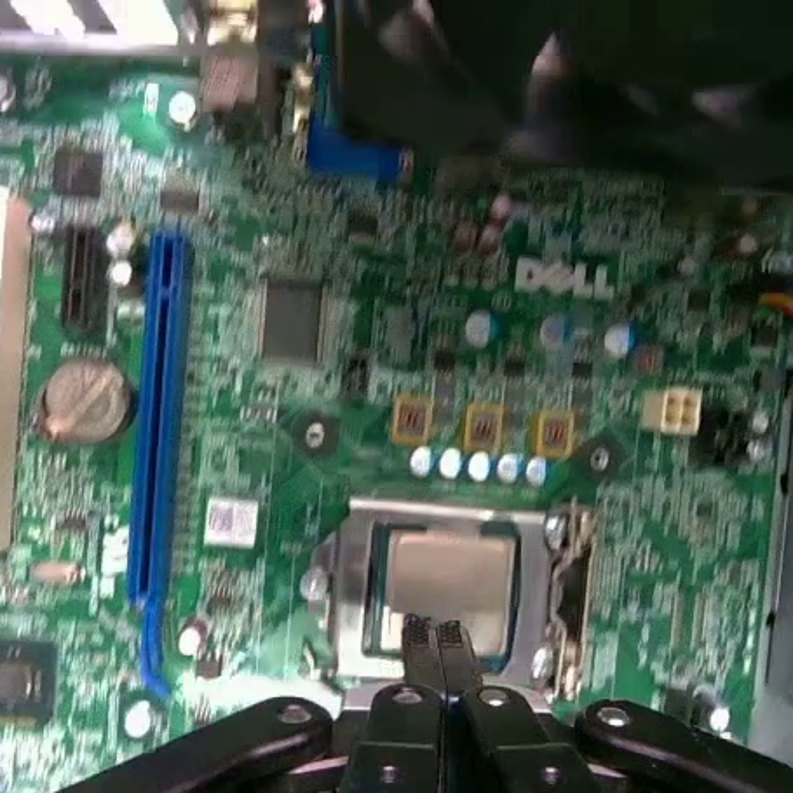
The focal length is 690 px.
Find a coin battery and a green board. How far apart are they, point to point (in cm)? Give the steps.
Coin battery: at (86, 398), depth ≈ 16.9 cm
Green board: at (372, 347), depth ≈ 17.9 cm
Offset across the image ≈ 7.1 cm
Depth offset = 17.9 − 16.9 = 1.0 cm
Straight-line distance = √(offset across the image² + depth offset²) = √(7.1² + 1.0²) = 7.2 cm
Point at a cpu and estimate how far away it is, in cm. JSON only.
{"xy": [454, 576], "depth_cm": 17.7}
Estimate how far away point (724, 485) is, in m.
0.19
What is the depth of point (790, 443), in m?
0.20
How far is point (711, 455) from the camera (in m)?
0.18
